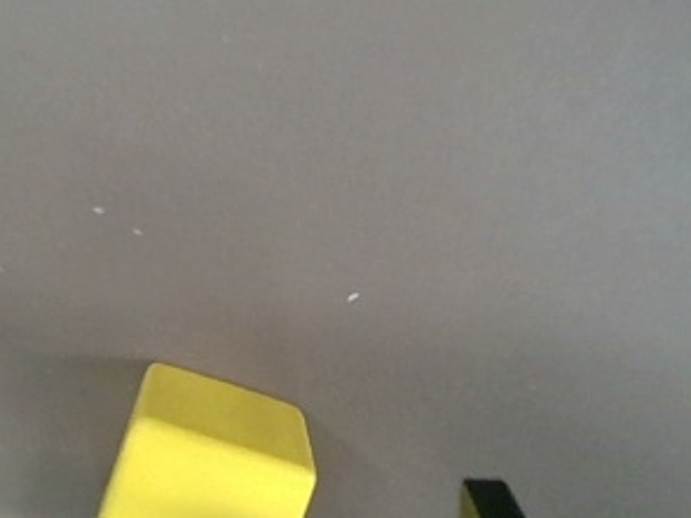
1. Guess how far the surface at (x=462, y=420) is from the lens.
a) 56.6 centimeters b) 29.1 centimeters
b
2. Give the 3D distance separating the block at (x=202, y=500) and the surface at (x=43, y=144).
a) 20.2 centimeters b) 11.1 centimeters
b
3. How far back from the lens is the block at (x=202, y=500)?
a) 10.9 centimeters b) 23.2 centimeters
b
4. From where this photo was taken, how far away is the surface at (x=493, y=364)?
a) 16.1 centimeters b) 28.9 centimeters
b
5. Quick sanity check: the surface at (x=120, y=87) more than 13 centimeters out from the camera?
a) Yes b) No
a
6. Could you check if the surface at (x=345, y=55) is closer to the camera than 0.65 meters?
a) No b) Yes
b
